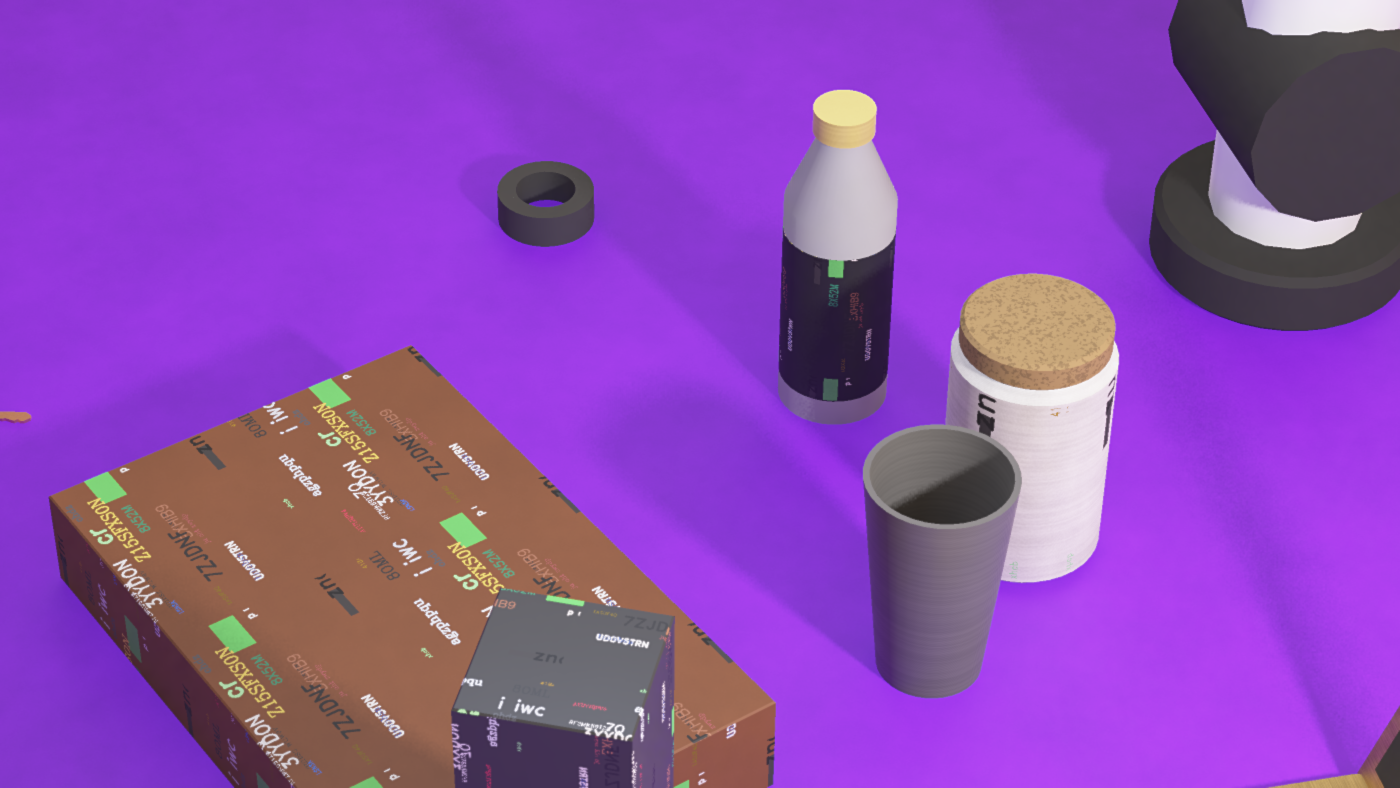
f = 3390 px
End to end, the cup spans about 0.12 m.
The width of the bottle is 0.05 m.
The cup is approximately 0.06 m in width.
The jar at pixel (1041, 409) lies at a distance from the bottle at pixel (837, 268) of about 0.15 m.
Of the roll of tape and the cup, the one with the larger depth is the roll of tape.
